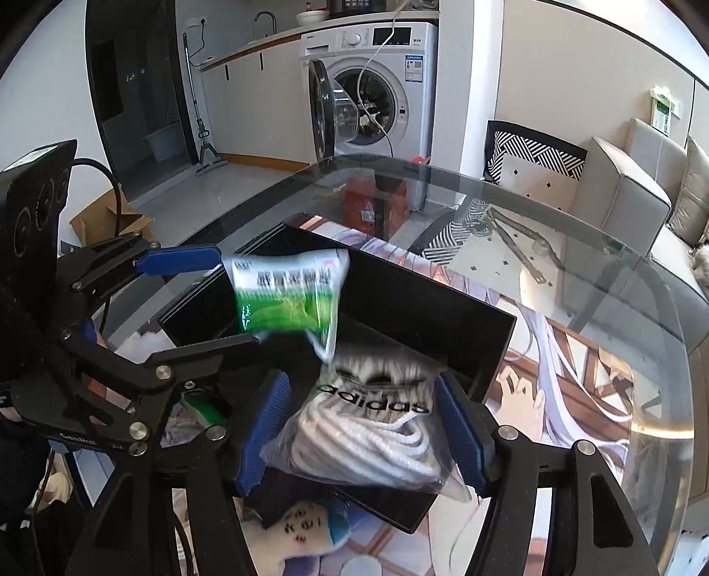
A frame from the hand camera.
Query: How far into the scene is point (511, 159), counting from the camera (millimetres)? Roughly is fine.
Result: 1211
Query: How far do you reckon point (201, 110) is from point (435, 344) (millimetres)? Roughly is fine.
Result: 2402
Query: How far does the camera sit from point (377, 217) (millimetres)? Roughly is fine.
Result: 386
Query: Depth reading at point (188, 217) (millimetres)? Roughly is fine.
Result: 1378
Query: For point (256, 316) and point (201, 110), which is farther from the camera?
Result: point (201, 110)
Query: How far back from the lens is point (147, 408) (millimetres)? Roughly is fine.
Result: 75
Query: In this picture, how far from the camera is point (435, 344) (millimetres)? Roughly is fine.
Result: 182
